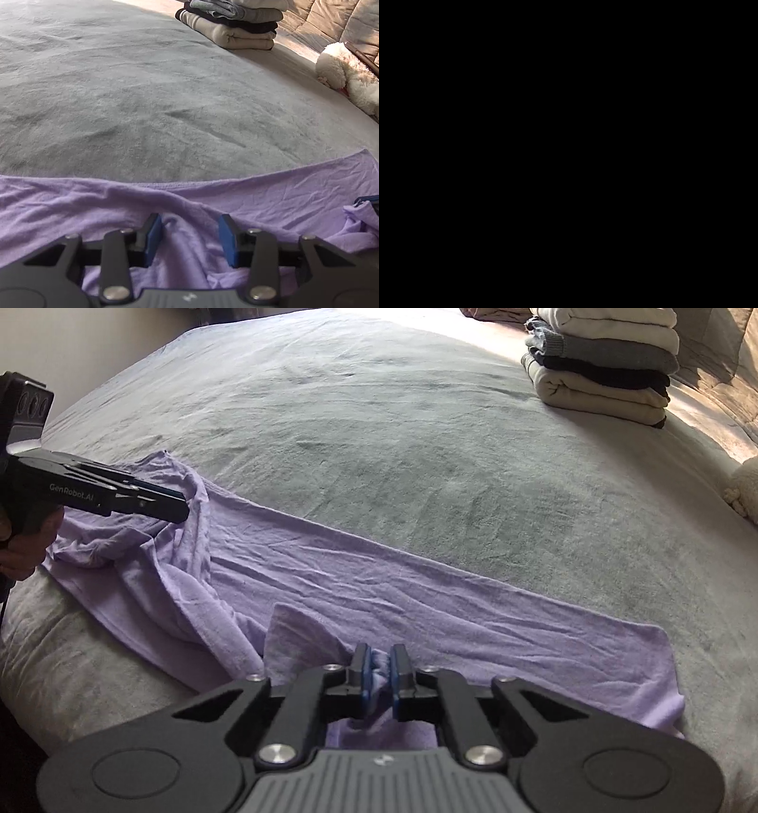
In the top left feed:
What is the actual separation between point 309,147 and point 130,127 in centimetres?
22.1

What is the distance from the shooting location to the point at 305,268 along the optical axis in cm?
7.3

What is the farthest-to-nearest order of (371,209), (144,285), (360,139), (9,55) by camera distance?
(360,139) > (9,55) > (371,209) > (144,285)

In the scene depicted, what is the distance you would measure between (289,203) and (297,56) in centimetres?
55.6

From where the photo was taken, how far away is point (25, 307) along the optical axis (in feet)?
0.148

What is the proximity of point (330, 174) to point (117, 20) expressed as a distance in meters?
0.460

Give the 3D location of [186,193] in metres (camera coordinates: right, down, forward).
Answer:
(-0.002, 0.030, 0.188)

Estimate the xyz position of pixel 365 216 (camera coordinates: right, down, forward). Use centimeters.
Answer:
(16.3, 5.7, 18.5)

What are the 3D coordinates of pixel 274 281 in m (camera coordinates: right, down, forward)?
(0.025, 0.037, 0.063)

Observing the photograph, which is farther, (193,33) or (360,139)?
(193,33)

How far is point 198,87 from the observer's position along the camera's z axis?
0.319 metres

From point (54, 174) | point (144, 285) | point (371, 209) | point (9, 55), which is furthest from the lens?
point (9, 55)

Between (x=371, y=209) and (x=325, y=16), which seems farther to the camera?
(x=325, y=16)

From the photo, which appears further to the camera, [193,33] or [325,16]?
[325,16]

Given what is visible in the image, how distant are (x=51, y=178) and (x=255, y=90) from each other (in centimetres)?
30.7

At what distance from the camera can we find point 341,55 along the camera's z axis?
54.7 cm

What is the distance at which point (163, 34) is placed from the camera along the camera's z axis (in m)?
0.431

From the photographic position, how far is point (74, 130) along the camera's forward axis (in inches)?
7.95

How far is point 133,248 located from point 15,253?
8.5cm

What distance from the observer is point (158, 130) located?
232 mm

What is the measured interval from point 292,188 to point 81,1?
24.44 inches

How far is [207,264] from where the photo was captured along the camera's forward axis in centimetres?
15.0

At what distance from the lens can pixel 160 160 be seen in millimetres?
209
